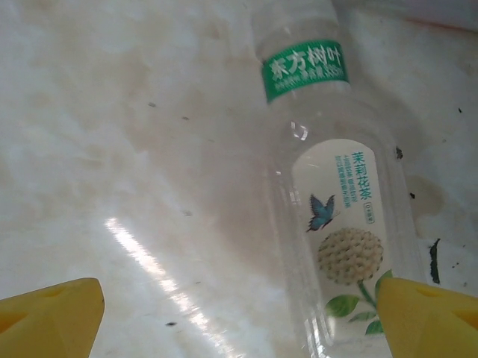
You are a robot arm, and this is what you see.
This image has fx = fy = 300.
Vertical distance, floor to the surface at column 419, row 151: 0.00 meters
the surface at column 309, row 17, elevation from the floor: 0.04 meters
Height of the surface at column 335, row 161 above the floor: 0.06 meters
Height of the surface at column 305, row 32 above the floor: 0.04 meters
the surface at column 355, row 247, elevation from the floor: 0.06 meters
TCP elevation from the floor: 0.08 meters
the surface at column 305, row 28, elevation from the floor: 0.04 meters
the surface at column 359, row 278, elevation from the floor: 0.06 meters
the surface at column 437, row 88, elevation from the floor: 0.00 meters
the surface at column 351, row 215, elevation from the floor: 0.06 meters
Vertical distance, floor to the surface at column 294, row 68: 0.05 meters
